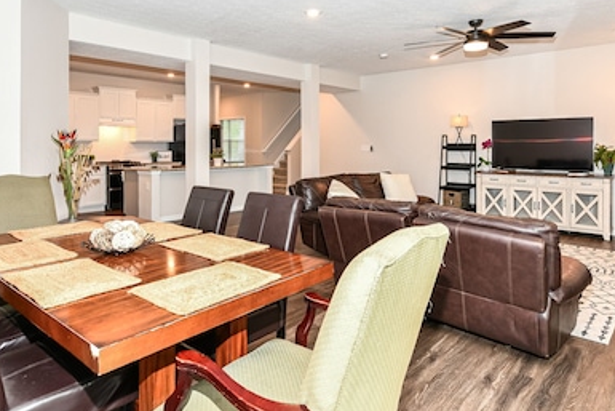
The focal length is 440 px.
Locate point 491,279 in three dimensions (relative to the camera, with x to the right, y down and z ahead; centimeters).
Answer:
(109, 43, 270)

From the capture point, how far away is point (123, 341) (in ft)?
3.84

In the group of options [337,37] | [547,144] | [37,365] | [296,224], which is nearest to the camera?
[37,365]

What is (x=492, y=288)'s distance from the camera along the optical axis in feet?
8.93

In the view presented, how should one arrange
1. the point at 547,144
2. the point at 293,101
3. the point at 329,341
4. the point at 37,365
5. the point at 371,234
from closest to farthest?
the point at 329,341 < the point at 37,365 < the point at 371,234 < the point at 547,144 < the point at 293,101

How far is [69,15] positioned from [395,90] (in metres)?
5.62

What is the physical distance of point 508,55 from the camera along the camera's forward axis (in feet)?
21.8

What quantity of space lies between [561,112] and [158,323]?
689 centimetres

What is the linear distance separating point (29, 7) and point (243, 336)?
343 centimetres

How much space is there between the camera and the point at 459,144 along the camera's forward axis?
7299 mm

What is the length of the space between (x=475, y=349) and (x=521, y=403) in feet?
1.90

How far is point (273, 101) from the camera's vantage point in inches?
418

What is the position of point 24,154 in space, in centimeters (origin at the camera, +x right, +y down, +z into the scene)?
(-241, -44, 357)

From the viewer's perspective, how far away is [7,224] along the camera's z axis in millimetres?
2731

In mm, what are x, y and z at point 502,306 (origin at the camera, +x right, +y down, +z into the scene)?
(1163, 591, 2729)

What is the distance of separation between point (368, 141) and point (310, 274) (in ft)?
23.0

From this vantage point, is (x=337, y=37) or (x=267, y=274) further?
(x=337, y=37)

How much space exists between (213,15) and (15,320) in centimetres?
347

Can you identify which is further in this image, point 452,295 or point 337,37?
point 337,37

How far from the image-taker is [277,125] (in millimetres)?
10650

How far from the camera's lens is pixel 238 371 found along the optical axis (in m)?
1.55

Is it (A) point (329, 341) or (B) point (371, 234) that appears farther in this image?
(B) point (371, 234)

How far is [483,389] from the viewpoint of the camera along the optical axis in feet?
7.94
